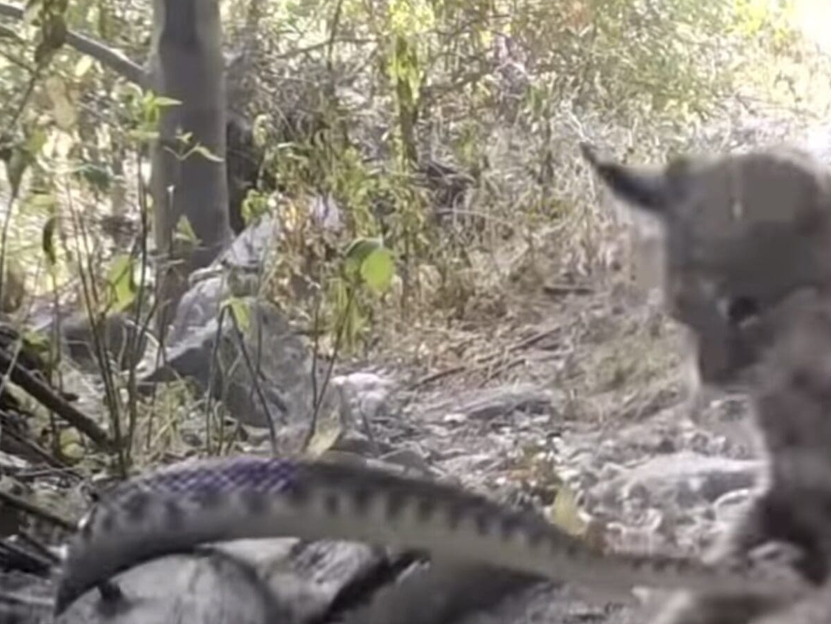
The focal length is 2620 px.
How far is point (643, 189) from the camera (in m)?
2.42
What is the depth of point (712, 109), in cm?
273.5
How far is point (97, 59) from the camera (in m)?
2.91
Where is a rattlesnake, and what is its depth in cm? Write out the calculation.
Position in the image: (370, 521)
Edge pixels: (95, 505), (790, 564)
Size in the image = sqrt((790 - 95)^2 + (564 - 505)^2) = 697 px
True size: about 68.7 cm
Depth = focal length * true size / size in the image = 2620 * 68.7 / 697 = 258.2 cm
